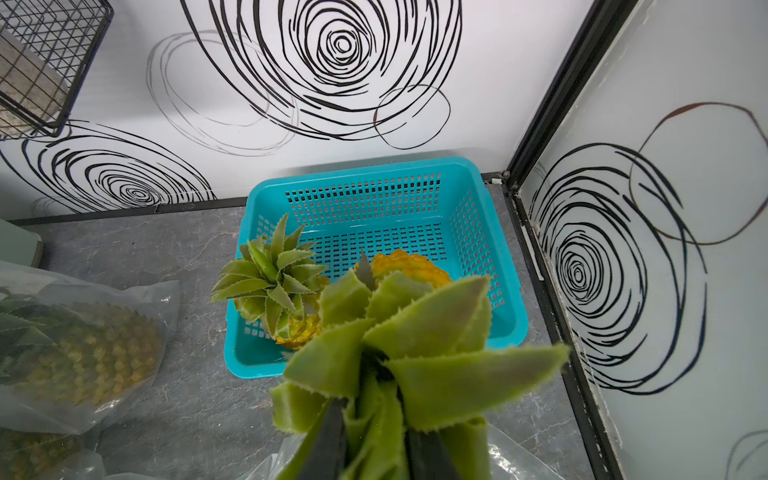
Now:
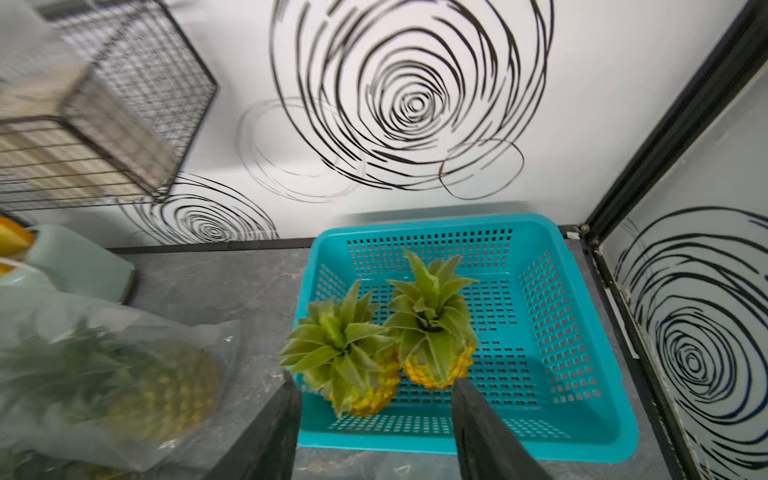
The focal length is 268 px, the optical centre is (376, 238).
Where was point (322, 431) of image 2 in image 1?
[265, 363]
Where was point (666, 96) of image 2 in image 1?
[562, 44]
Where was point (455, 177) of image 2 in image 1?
[389, 125]
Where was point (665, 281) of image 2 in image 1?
[562, 212]
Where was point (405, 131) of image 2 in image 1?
[334, 74]
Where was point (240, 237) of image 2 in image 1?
[171, 199]
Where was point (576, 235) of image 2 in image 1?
[499, 181]
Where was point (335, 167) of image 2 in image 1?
[267, 115]
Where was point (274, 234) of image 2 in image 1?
[210, 194]
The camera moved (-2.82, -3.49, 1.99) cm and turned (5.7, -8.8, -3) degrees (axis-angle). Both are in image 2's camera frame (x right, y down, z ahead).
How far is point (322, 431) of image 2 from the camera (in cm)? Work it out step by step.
In image 1: (265, 363)
Lens distortion: small, but non-square pixels can throw off triangulation
Depth ≈ 28.9 cm
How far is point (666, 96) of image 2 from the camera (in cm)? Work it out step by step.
In image 1: (562, 44)
Lens distortion: small, but non-square pixels can throw off triangulation
Depth ≈ 31.0 cm
